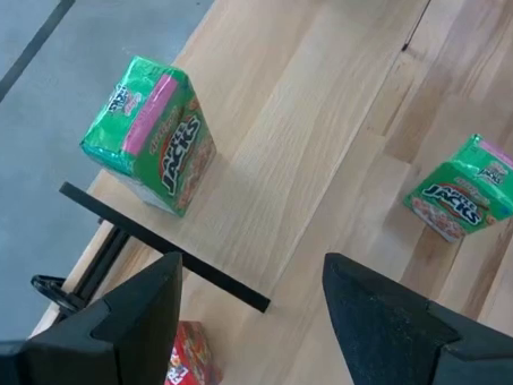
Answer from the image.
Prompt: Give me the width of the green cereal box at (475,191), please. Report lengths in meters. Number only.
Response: 0.07

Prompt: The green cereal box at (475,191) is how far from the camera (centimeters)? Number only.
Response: 34

